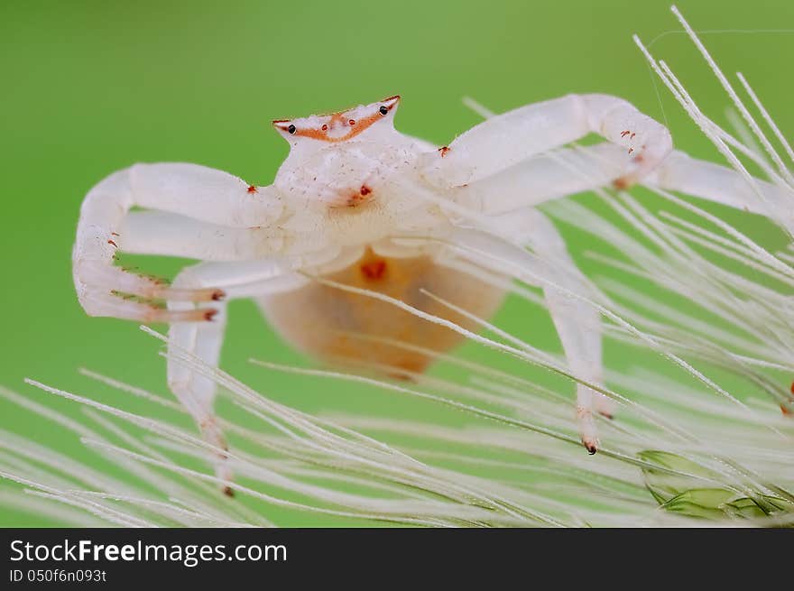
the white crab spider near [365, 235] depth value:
46 mm
